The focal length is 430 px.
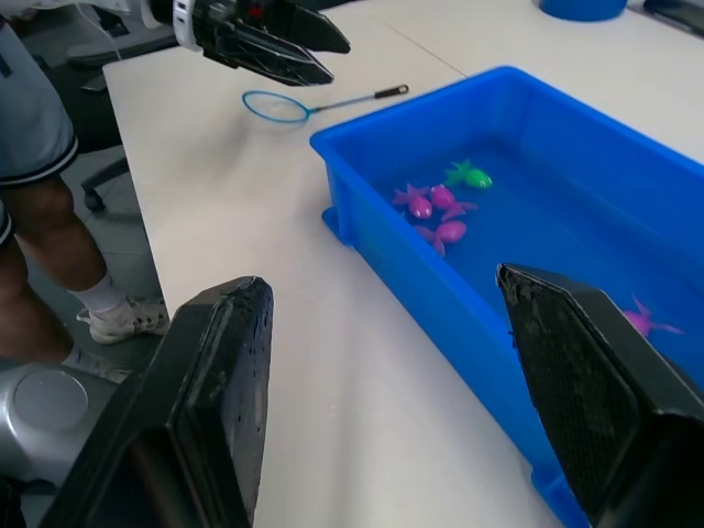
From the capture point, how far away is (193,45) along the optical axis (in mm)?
319

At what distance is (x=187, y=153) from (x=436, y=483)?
397 mm

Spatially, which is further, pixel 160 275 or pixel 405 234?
pixel 160 275

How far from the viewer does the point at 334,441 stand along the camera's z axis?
0.812ft

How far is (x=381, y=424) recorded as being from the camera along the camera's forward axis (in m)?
0.25

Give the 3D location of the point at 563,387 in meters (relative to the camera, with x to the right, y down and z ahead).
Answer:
(0.035, 0.021, 0.071)

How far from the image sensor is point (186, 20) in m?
0.30

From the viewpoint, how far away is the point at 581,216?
0.33 metres

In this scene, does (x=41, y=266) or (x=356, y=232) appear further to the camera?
(x=41, y=266)

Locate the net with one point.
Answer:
[275, 107]

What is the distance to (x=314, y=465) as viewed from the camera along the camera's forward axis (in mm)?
240

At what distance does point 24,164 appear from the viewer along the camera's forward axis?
0.68 metres

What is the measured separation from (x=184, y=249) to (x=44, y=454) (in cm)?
18.4

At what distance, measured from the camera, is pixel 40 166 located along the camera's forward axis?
70.9 centimetres

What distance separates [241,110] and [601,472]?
1.699 ft

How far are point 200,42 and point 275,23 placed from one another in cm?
6.9

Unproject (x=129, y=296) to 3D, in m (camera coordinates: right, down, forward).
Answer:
(-0.552, 0.093, 1.058)

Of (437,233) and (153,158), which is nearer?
(437,233)
